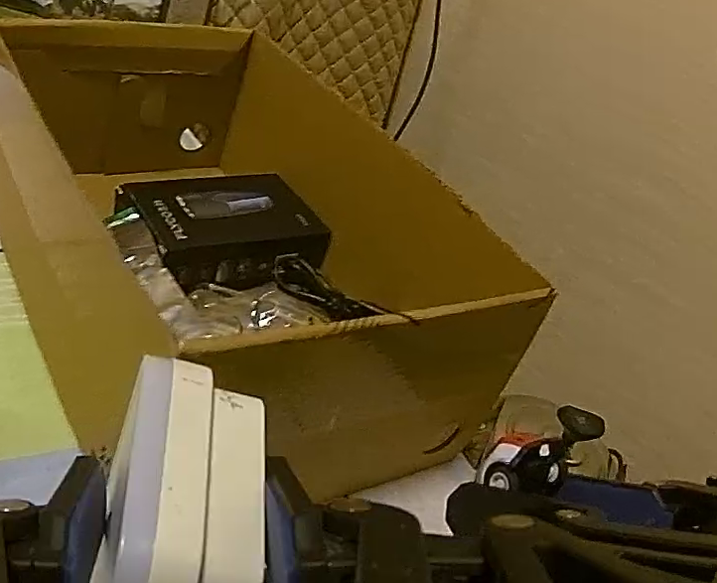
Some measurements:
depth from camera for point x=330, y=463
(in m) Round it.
approx. 0.35 meters
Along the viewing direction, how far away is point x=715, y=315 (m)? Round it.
approx. 0.79 meters
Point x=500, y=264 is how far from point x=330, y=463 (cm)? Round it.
approx. 14 centimeters
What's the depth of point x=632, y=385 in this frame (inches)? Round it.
approx. 35 inches
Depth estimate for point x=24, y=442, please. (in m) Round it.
approx. 0.34 meters
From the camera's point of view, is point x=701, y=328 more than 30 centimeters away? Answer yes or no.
yes
